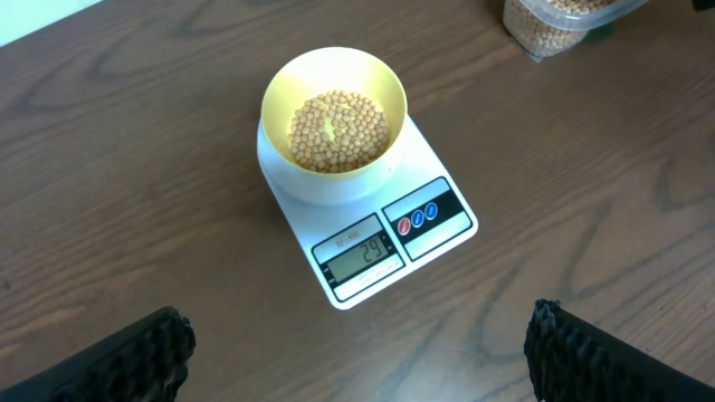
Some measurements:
From the hand's current position, the white scale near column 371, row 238 is to the right.
Aiming the tool tip at the pale-yellow bowl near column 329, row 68 without moving forward requires 3 cm to the left and 4 cm up.
Along the gripper's pointing direction, the pale-yellow bowl lies ahead of the fingertips by 28 cm.
